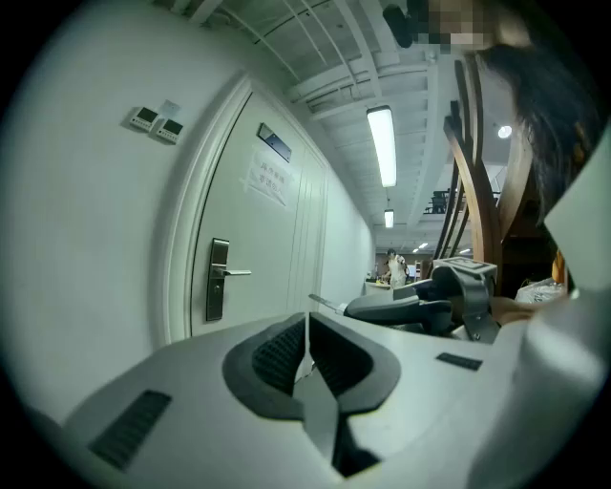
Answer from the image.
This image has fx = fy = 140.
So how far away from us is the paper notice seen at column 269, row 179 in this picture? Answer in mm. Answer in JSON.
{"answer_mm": 721}

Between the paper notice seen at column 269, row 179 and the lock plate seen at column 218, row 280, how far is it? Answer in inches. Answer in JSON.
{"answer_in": 21.9}

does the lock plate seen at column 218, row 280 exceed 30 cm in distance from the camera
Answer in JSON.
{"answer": true}

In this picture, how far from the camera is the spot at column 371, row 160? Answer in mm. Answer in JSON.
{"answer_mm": 1686}

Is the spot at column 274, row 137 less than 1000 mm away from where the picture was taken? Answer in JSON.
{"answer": true}

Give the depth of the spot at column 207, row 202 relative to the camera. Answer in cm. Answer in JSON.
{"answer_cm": 46.3}

